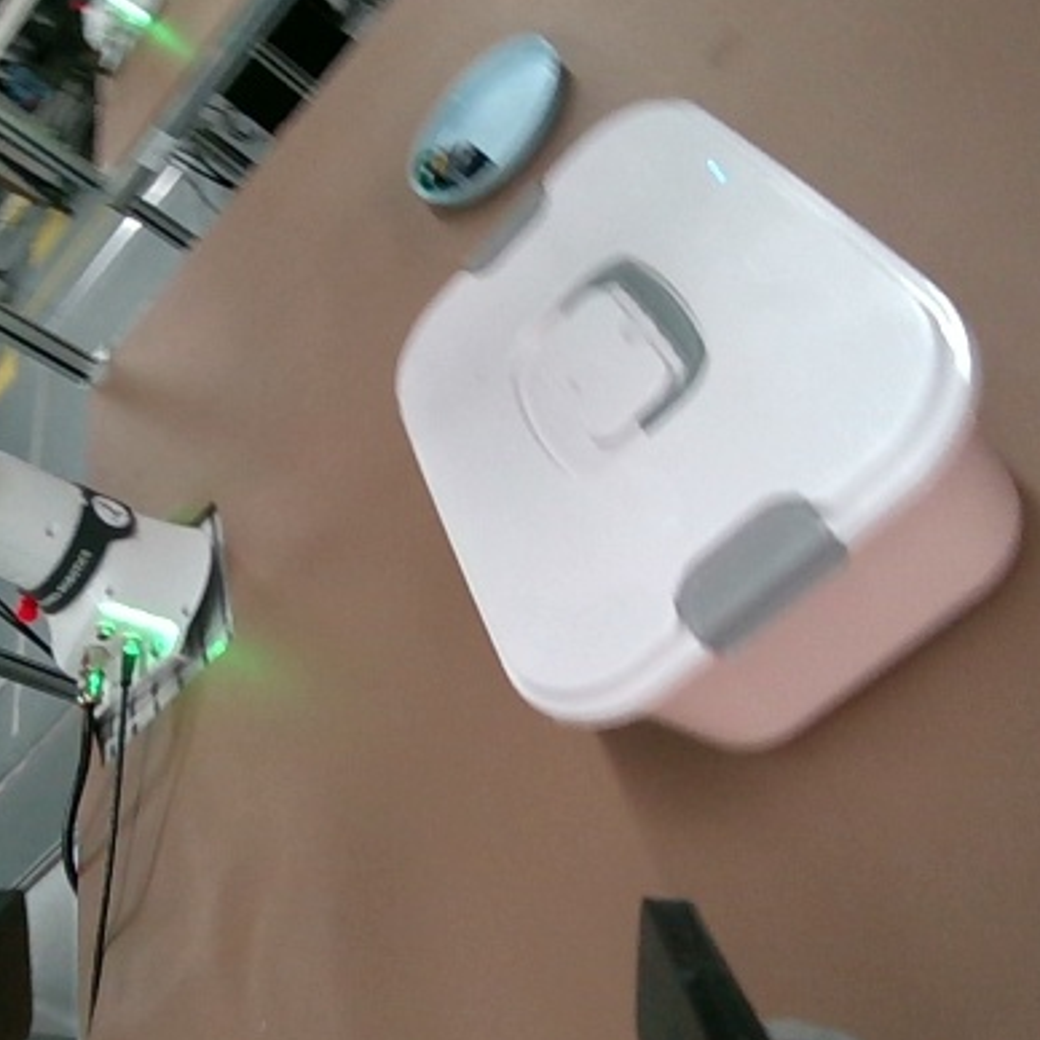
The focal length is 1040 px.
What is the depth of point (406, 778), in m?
0.718
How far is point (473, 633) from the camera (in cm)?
73.1
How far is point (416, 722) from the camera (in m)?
0.735
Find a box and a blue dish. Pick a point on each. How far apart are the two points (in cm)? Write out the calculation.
Box: pixel (698, 403), depth ~ 46.3 cm
Blue dish: pixel (483, 119), depth ~ 101.9 cm
Difference across the image ~ 36.0 cm
Depth difference = 101.9 - 46.3 = 55.6 cm
Straight-line distance = sqrt(difference across the image**2 + depth difference**2) = sqrt(36.0**2 + 55.6**2) = 66.2 cm
